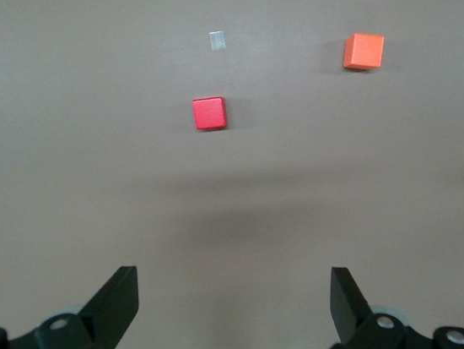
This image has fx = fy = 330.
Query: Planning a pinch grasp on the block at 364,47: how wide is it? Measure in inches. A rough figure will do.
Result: The real width of the block at 364,47 is roughly 2 in.
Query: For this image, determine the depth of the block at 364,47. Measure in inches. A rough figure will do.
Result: The block at 364,47 sits 21 in from the camera.
